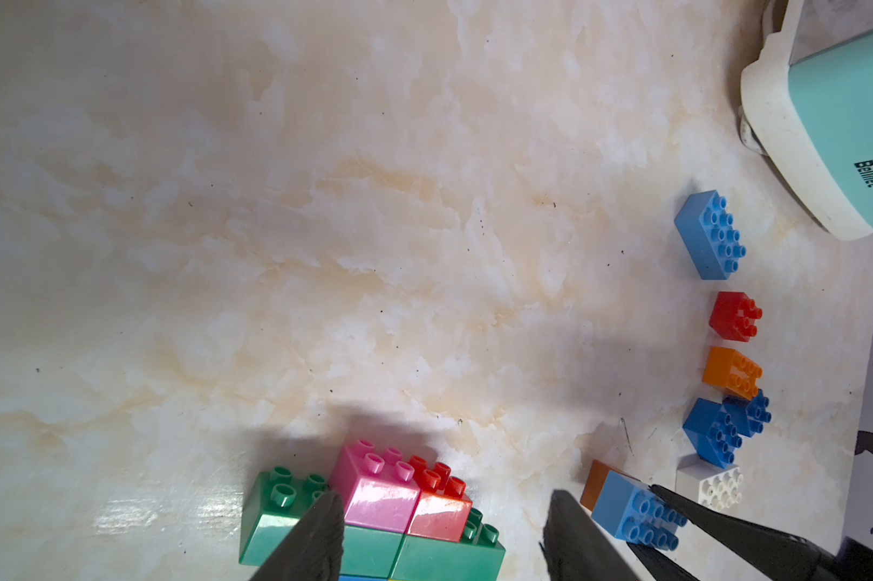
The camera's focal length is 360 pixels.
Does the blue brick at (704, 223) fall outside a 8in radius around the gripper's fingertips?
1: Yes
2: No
1
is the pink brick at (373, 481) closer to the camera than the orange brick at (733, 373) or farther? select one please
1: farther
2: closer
2
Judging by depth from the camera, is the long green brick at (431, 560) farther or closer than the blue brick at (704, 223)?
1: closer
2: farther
1
